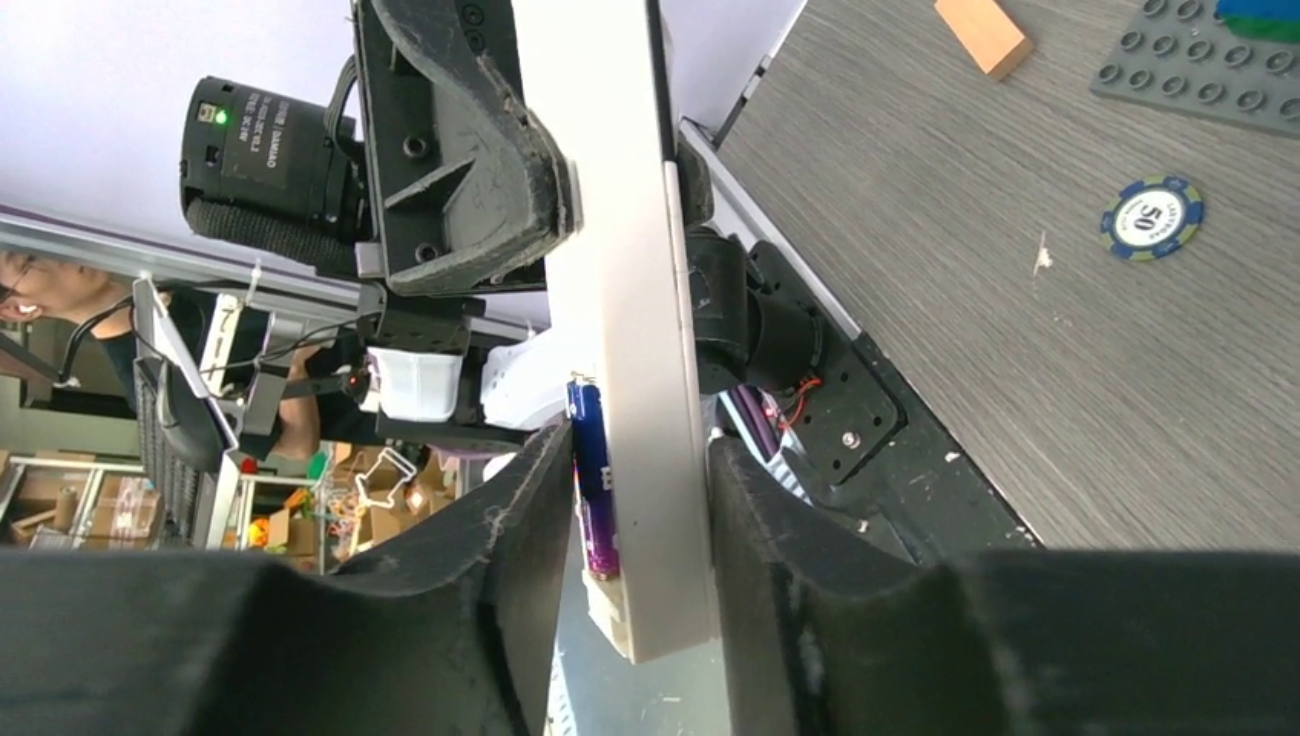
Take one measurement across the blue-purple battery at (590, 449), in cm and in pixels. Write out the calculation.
Actual span ≈ 4.4 cm
Edges: (583, 380), (604, 578)
Span in pixels = √((604 − 583)² + (578 − 380)²) = 199 px
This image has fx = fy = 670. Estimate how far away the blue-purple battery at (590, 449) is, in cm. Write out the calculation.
Depth = focal length × actual span / span in pixels = 670 × 4.4 / 199 = 14.8 cm
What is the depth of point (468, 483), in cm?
87.1
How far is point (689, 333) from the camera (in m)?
0.13
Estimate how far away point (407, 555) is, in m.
0.08
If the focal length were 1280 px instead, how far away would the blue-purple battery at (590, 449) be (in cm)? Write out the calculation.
Depth = focal length × actual span / span in pixels = 1280 × 4.4 / 199 = 28.3 cm
